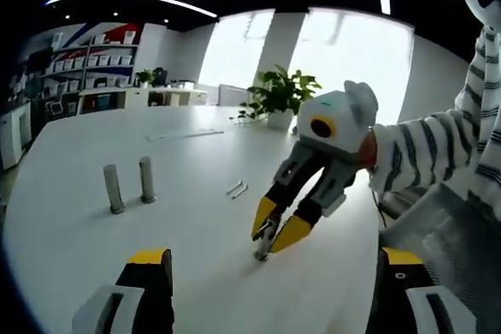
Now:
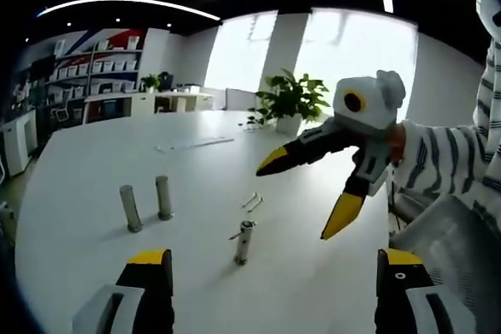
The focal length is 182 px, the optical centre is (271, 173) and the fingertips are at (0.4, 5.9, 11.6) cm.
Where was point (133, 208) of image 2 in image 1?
[116, 190]
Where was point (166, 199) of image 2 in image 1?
[149, 182]
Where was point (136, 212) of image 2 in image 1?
[119, 195]
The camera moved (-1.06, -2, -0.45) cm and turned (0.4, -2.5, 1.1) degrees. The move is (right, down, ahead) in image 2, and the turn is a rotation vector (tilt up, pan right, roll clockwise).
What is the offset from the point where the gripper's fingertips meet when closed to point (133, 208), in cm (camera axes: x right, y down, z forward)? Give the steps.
Match in image 1: (116, 190)
Lens distortion: too large to triangulate
Depth ≈ 18.3 cm
Right of the camera ≈ -18.0 cm
Down from the camera ≈ 4.6 cm
Offset = (right, down, depth) − fingertips = (-18.0, 4.6, 18.3) − (0.4, 5.9, 11.6) = (-18.4, -1.3, 6.7) cm
If I closed now, would that point be between the fingertips? no
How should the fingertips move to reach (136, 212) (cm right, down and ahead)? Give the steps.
Match in image 1: (119, 195)
Lens distortion: too large to triangulate
Depth ≈ 18.9 cm
Right of the camera ≈ -18.0 cm
Down from the camera ≈ 5.3 cm
Offset = (right, down, depth) − fingertips = (-18.0, 5.3, 18.9) − (0.4, 5.9, 11.6) = (-18.4, -0.6, 7.3) cm
If I closed now, would that point be between the fingertips? no
